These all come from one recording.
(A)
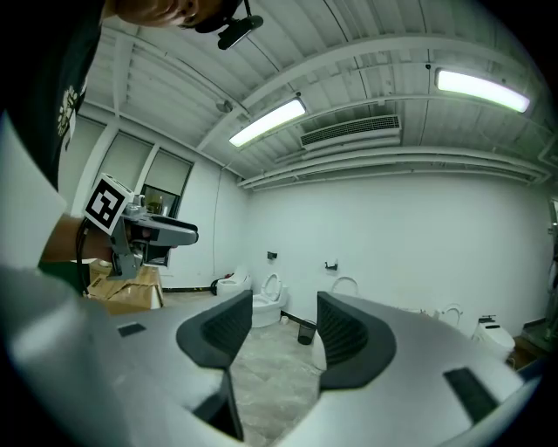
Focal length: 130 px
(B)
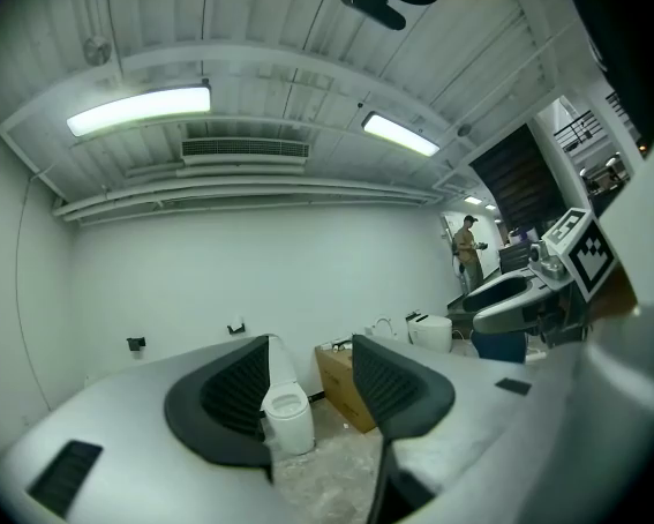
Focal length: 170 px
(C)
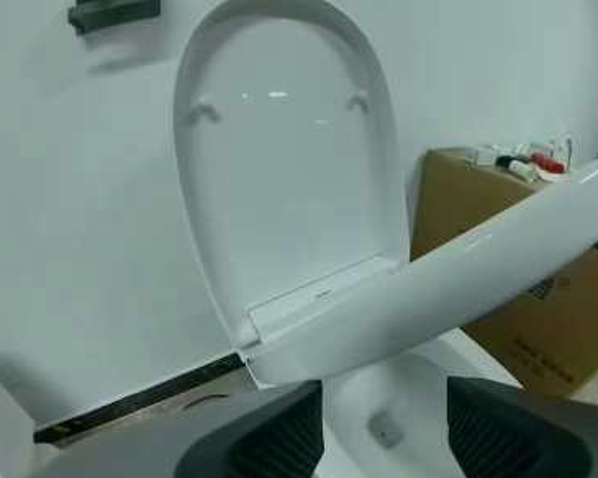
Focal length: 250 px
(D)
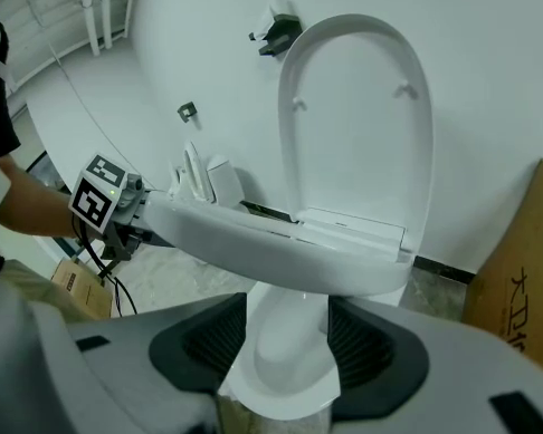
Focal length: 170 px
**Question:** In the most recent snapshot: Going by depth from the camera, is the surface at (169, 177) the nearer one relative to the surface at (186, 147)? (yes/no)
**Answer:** no

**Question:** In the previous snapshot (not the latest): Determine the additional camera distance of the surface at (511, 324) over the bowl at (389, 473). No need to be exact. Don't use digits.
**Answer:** eighteen centimetres

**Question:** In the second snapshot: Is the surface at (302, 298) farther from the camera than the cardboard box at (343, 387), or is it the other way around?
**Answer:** the surface at (302, 298)

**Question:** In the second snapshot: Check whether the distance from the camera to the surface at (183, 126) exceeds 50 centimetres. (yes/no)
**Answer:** yes

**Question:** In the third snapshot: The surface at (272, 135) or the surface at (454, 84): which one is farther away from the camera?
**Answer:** the surface at (454, 84)

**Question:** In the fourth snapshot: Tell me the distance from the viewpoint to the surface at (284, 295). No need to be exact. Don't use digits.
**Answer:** fifty-one centimetres

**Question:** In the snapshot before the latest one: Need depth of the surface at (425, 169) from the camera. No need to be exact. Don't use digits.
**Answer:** eighty centimetres

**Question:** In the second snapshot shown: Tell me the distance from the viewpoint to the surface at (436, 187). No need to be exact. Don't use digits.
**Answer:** three hundred four centimetres

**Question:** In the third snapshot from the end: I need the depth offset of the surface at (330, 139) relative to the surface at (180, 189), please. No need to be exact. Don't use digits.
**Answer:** thirty-nine centimetres

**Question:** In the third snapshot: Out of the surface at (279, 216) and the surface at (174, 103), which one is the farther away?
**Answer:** the surface at (279, 216)

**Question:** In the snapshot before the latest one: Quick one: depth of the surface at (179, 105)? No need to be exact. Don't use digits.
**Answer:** thirty-one centimetres

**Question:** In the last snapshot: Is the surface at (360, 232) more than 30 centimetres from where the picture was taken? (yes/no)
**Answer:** yes

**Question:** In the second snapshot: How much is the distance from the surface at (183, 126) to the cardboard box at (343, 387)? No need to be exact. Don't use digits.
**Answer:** two hundred eighty-five centimetres

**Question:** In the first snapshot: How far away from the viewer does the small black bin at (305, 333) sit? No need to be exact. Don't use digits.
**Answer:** one hundred thirty-seven centimetres

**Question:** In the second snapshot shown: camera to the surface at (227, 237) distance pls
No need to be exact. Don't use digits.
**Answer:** one hundred ninety-one centimetres

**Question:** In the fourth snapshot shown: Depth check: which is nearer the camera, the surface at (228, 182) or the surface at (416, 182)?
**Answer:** the surface at (416, 182)

